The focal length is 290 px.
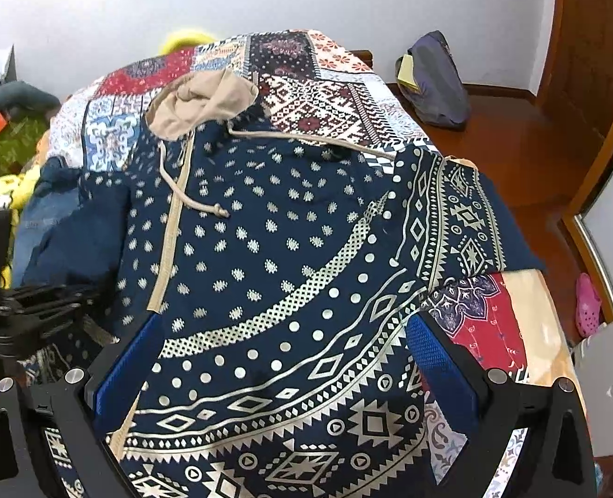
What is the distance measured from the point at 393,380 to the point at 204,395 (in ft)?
0.410

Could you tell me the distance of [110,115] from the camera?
16.90 inches

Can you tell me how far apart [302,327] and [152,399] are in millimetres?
123

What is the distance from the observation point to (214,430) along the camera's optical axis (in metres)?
0.150

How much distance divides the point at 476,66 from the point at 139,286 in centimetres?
184.2

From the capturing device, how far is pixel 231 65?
0.428 m

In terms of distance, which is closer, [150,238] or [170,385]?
[170,385]

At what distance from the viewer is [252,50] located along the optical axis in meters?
0.456

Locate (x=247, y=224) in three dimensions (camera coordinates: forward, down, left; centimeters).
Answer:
(24.6, -2.1, 5.2)

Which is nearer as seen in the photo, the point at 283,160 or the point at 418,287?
the point at 418,287

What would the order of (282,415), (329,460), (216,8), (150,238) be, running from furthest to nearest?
(216,8) → (150,238) → (282,415) → (329,460)

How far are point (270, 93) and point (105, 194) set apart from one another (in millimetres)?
306

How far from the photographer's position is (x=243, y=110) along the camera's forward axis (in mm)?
342

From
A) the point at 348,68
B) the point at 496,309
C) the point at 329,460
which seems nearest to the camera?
the point at 329,460

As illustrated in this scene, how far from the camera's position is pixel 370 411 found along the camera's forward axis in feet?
0.510

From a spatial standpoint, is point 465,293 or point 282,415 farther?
point 465,293

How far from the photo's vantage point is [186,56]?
0.530 meters

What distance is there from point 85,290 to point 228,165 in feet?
0.632

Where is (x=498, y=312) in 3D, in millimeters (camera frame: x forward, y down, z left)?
(184, 51, -150)

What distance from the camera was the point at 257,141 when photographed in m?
0.301

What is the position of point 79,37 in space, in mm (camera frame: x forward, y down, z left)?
(750, -1010, 1067)

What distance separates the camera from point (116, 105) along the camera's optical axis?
43.9 centimetres

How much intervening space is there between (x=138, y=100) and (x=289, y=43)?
0.346 m
